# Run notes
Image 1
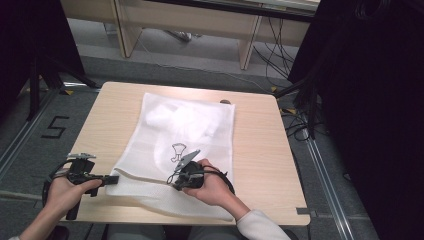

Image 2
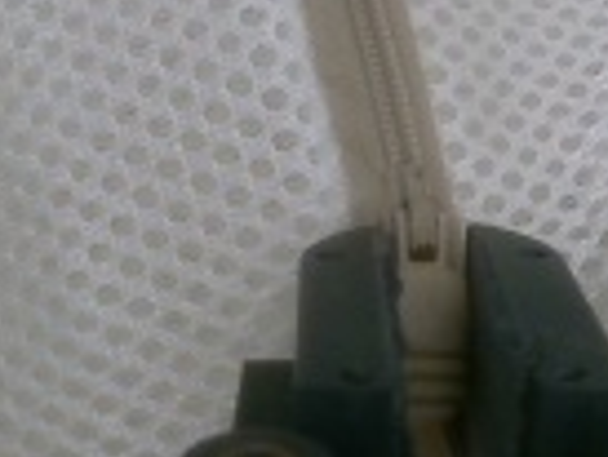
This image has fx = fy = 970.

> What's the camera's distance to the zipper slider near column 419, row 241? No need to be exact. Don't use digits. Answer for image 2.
one hundred millimetres
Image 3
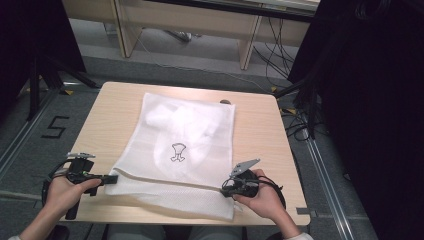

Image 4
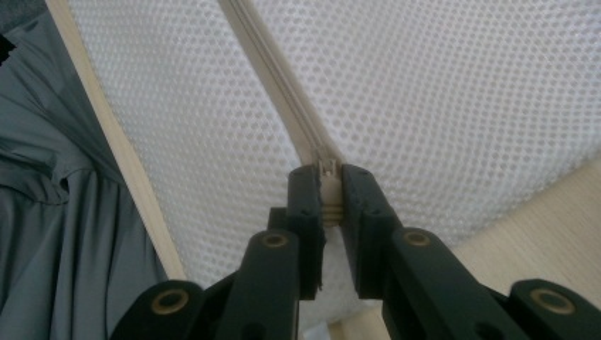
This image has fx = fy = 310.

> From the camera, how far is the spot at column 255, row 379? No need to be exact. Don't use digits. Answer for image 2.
eighty-three millimetres
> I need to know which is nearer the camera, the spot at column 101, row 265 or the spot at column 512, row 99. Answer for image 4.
the spot at column 512, row 99
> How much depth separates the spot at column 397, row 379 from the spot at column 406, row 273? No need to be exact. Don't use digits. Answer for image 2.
twenty-two millimetres
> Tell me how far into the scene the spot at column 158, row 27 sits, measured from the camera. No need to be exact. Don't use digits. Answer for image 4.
one hundred fifty-three millimetres
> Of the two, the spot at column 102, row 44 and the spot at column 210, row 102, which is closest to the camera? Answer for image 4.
the spot at column 210, row 102
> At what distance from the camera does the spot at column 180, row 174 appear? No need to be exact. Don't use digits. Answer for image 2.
one hundred seven millimetres
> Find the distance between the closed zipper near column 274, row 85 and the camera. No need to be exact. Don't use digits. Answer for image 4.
one hundred seventeen millimetres
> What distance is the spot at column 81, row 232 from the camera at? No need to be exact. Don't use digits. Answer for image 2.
one hundred eight millimetres
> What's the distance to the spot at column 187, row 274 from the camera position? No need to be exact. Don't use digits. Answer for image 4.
one hundred twenty-three millimetres
